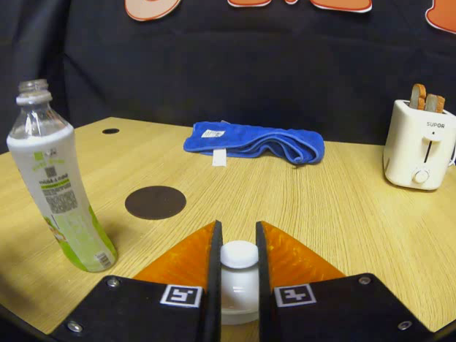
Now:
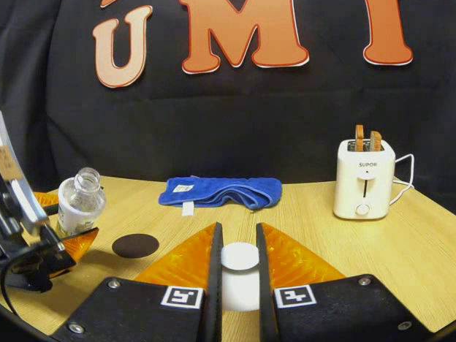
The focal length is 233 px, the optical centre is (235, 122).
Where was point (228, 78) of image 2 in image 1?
[279, 15]
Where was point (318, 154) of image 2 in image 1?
[368, 111]
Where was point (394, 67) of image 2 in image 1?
[452, 35]
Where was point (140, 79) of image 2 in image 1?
[175, 11]
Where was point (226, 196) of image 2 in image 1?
[265, 146]
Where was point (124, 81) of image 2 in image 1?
[156, 13]
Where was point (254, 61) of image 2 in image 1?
[311, 0]
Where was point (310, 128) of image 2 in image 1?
[364, 82]
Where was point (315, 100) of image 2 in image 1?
[373, 52]
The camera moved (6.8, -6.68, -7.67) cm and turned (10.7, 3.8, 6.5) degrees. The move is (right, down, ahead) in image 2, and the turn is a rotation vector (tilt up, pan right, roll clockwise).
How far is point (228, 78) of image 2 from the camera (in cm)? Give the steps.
Same point in image 1: (279, 15)
Lens distortion: too large to triangulate
Estimated depth ≈ 65.5 cm
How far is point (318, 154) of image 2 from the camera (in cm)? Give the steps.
Same point in image 1: (368, 111)
Lens distortion: too large to triangulate
Estimated depth ≈ 62.4 cm
